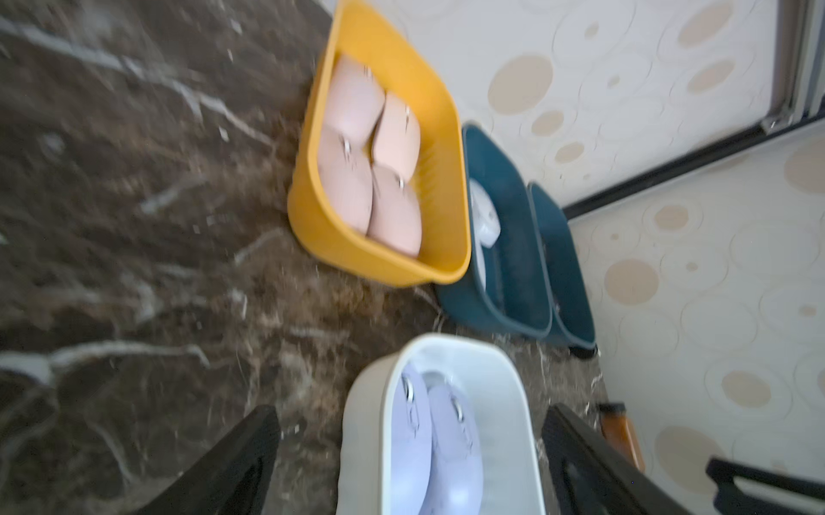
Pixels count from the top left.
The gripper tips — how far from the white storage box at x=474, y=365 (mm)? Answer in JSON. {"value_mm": 172}
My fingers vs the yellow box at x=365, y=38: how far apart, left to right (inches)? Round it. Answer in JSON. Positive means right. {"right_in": -2}
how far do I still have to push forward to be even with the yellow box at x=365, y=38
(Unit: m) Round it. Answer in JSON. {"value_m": 0.30}
